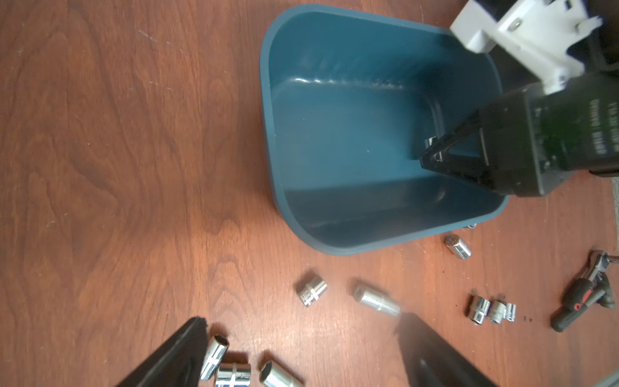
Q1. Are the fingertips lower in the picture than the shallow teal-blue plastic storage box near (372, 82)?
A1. yes

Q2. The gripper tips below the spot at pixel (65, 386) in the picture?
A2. no

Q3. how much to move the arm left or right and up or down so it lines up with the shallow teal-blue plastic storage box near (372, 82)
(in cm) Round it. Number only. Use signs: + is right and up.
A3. [7, 9]

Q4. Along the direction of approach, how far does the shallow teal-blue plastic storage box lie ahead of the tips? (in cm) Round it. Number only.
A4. 20

